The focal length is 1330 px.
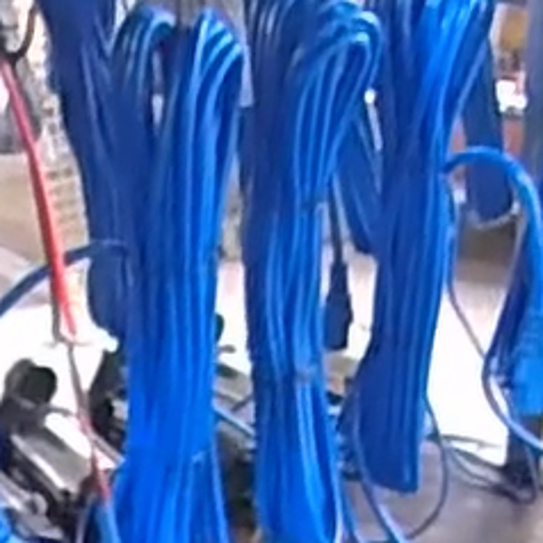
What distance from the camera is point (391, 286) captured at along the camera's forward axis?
86.0cm

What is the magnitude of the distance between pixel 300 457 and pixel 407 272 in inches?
5.55

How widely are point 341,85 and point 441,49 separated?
8.4 cm

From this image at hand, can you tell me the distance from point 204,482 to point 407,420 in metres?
0.172

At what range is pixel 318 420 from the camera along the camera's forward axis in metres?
0.822

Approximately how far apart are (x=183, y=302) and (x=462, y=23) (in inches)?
9.37

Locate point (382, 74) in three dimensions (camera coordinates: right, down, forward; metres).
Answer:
(0.067, -0.119, 0.805)

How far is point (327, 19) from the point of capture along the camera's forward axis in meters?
0.715

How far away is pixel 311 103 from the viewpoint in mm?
741

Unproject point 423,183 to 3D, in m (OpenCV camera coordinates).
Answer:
(0.095, -0.055, 0.832)

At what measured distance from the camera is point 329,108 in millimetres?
747

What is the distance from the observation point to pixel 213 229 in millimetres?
727

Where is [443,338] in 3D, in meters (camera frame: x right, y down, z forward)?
(0.211, 0.083, 1.620)

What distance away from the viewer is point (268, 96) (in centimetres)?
74.6

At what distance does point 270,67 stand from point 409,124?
0.110 metres

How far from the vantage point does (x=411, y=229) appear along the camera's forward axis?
0.845m

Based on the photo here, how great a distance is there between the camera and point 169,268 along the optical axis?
0.738 m

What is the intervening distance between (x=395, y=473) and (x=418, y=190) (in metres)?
0.201
